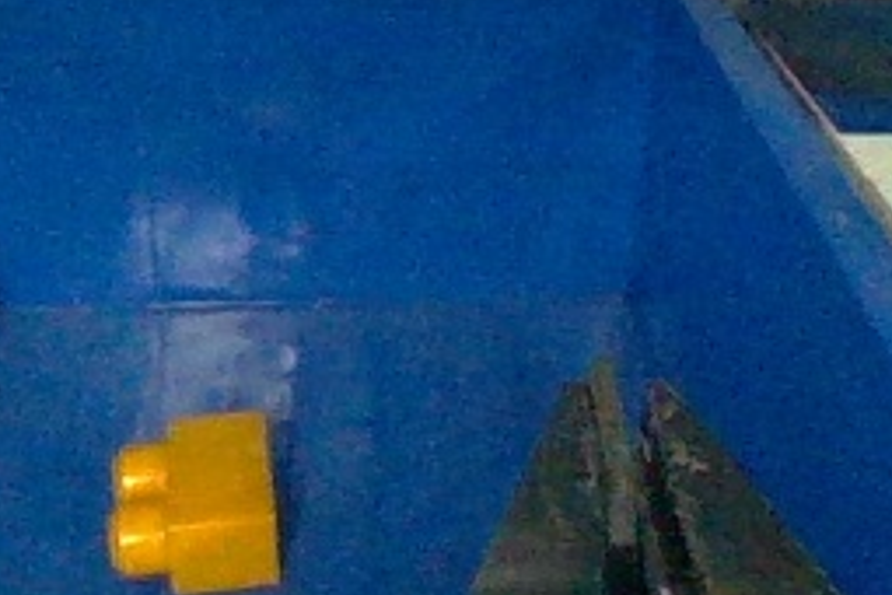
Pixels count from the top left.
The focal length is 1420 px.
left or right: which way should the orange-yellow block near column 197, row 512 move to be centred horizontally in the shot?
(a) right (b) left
a
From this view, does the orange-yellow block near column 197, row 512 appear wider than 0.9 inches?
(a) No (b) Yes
b
